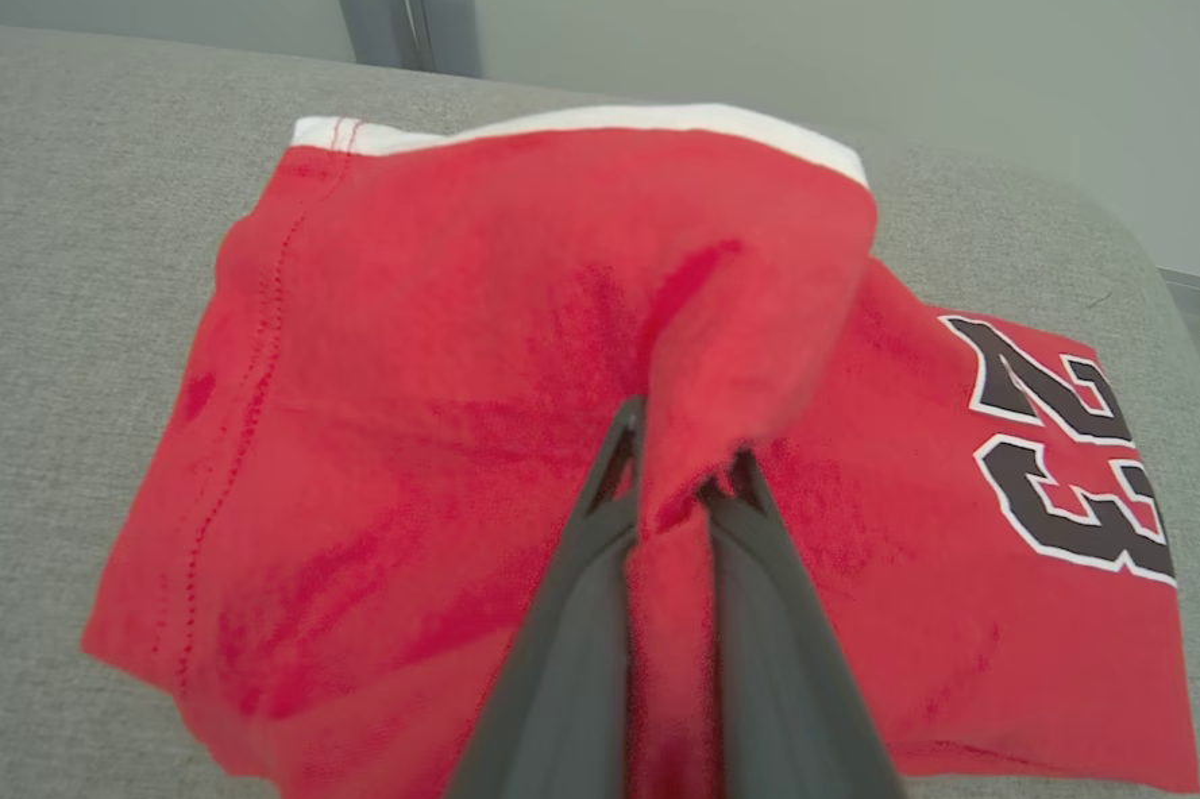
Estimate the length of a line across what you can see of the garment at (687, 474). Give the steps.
Physical size ≈ 29.3 cm
Endpoints: (139, 497), (1135, 456)
Size in the image = √((1135 − 139)² + (497 − 456)²) = 997 px
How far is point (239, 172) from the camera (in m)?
0.251
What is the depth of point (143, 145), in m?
0.252
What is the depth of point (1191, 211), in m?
0.702
